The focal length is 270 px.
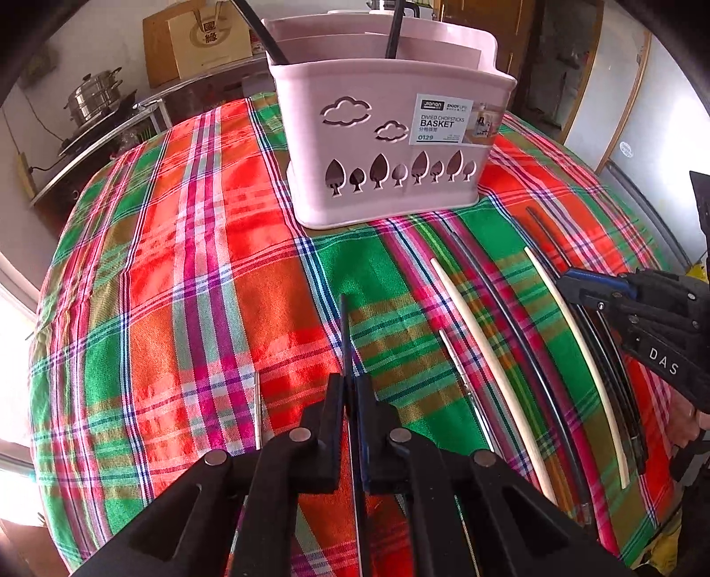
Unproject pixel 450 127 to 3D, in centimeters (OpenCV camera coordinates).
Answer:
(5.9, -10.9, 12.8)

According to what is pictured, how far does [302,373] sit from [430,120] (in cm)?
15.4

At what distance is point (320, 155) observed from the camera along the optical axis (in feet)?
0.432

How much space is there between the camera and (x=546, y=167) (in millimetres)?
231

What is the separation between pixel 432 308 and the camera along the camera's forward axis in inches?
5.74

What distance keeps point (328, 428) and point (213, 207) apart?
0.618 feet

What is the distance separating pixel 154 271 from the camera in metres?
0.156

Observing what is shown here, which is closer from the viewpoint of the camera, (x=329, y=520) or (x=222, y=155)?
(x=329, y=520)

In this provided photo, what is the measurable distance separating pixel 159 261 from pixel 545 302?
0.887 feet

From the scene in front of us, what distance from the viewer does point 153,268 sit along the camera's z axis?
0.517ft

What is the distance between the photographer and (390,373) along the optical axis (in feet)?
0.422

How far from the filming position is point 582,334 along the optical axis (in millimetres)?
136

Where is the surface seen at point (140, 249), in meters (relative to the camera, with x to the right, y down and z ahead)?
(-0.170, -0.049, 0.167)

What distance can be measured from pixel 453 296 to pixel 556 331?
7.6 cm

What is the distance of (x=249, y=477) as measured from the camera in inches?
2.51

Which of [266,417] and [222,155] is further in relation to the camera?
[222,155]

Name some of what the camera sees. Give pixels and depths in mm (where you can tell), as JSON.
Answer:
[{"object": "shiny metal steamer pot", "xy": [95, 95]}, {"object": "black chopstick", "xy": [524, 346], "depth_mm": 133}, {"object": "cream chopstick", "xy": [488, 355], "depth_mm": 130}, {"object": "thin dark chopstick", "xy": [345, 331], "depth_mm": 136}, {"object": "pink plastic chopstick basket", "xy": [381, 147], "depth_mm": 135}, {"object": "bright checked tablecloth", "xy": [177, 266], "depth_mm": 157}]

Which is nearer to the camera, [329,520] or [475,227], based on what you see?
[329,520]
